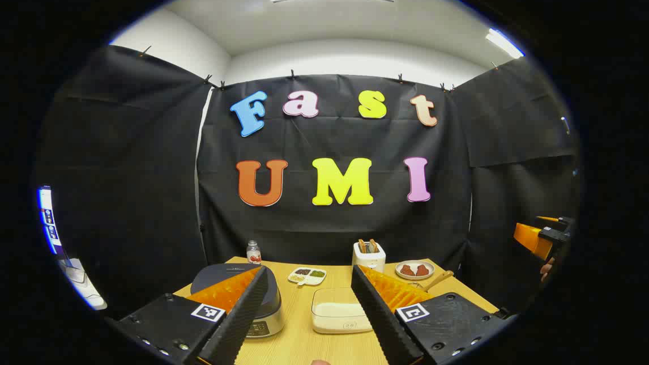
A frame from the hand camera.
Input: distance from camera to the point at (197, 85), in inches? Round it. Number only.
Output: 32
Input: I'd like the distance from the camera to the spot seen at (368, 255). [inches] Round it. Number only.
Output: 24
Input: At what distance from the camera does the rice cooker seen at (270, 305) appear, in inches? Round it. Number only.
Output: 11
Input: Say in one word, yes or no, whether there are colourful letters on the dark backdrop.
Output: Yes
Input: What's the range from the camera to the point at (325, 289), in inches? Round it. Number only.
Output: 22
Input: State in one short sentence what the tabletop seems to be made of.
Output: The tabletop seems to be made of light wood.
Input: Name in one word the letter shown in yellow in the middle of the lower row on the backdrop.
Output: M
